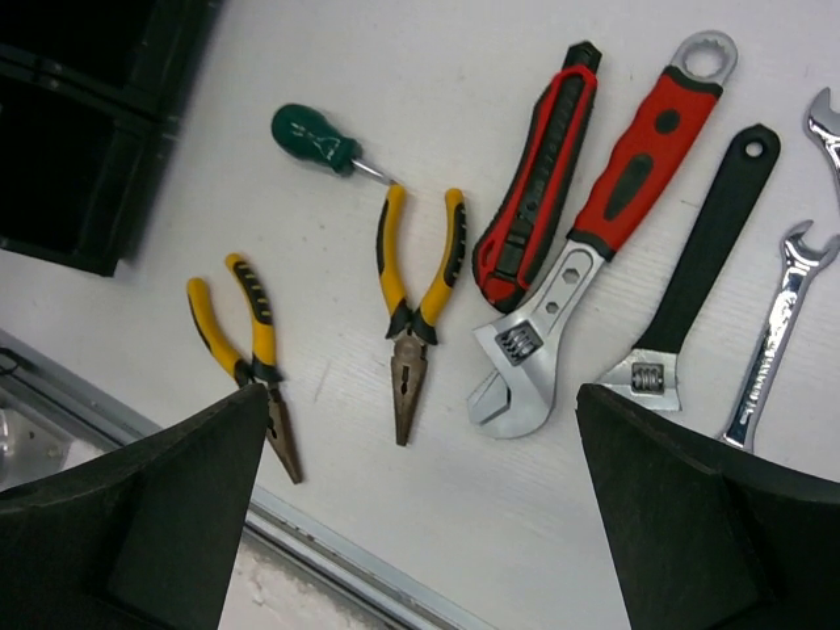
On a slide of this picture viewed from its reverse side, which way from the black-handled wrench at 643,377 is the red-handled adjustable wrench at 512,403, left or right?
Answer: Right
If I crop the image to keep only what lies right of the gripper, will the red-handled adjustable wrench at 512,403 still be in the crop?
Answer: Yes
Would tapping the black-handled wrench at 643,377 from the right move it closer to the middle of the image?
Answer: Yes
